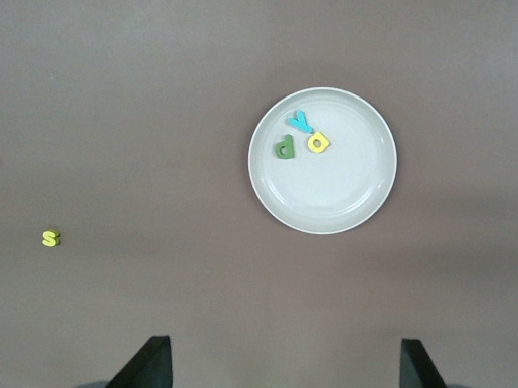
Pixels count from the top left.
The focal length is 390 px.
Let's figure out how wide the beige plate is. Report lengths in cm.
19.9 cm

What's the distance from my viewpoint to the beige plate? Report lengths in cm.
55.2 cm

